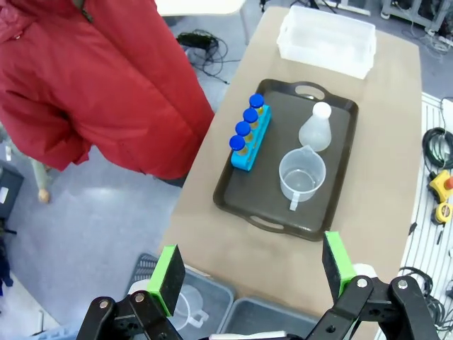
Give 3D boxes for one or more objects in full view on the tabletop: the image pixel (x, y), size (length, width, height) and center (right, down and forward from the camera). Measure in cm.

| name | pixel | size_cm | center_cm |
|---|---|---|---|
| clear plastic container | [301, 171] | [10.8, 10.7, 11.9] | [16.6, 2.2, 55.8] |

